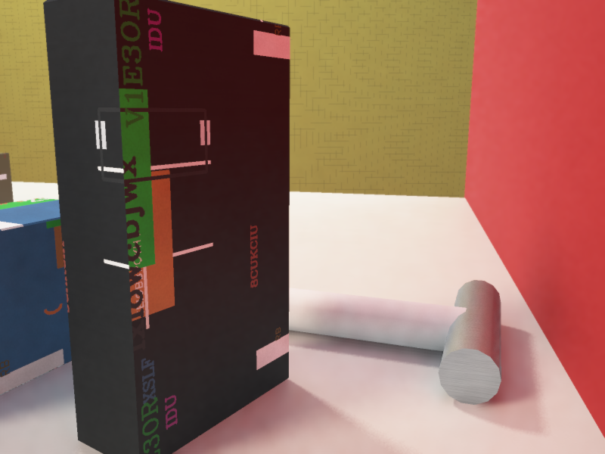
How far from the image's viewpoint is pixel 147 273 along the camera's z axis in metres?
0.195

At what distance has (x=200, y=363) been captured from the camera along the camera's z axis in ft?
0.733

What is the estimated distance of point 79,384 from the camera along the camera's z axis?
8.54 inches

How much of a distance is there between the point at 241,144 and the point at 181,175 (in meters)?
0.034

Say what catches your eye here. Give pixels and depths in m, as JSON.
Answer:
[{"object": "box", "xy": [170, 214], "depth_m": 0.201}]

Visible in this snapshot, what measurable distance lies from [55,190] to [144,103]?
79.8 cm

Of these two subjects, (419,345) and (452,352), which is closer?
(452,352)

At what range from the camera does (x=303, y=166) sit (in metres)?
3.061

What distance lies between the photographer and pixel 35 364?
0.275 meters

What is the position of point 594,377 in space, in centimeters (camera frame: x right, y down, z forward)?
(12.6, 6.5, 24.6)

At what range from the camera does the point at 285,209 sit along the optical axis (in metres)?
0.258

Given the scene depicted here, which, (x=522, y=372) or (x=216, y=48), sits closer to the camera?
(x=216, y=48)

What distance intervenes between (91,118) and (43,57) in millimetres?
3100

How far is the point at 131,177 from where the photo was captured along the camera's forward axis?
18.5cm

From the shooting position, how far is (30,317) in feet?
0.886

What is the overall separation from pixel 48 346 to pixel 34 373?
14mm

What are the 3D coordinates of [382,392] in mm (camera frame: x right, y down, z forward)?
(37, 77, 266)

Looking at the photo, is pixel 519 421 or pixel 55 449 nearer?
pixel 55 449
